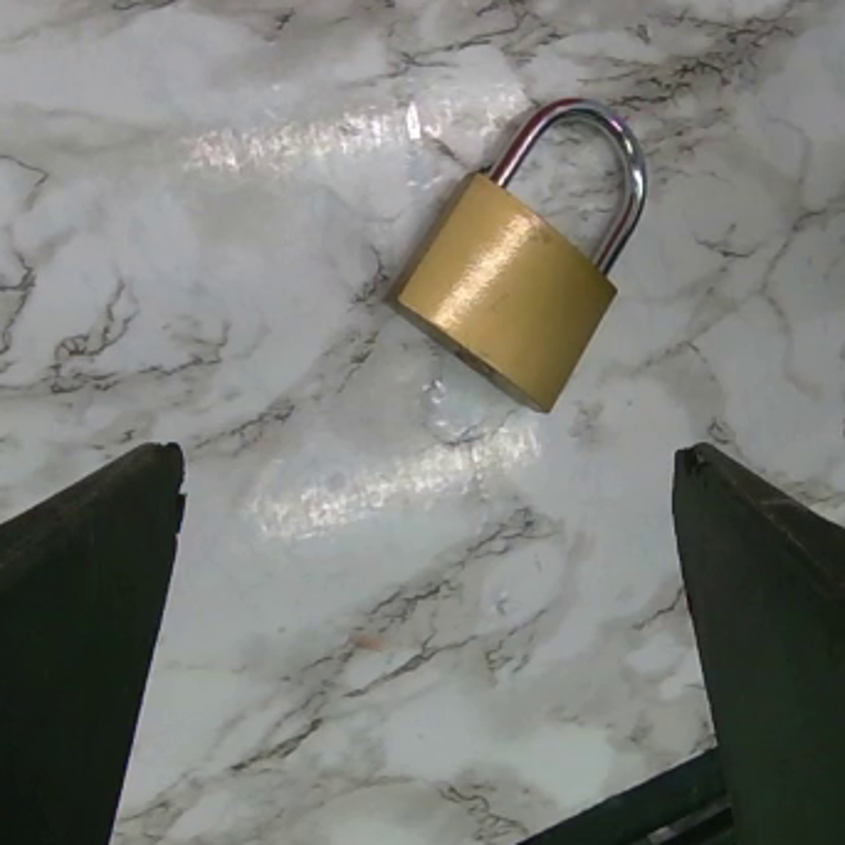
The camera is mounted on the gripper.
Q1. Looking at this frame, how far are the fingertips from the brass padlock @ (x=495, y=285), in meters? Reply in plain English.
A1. The fingertips are 0.16m from the brass padlock @ (x=495, y=285).

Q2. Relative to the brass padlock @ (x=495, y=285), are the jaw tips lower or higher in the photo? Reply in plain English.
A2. The jaw tips are lower in the photo.

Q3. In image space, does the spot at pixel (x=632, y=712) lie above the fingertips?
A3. No.

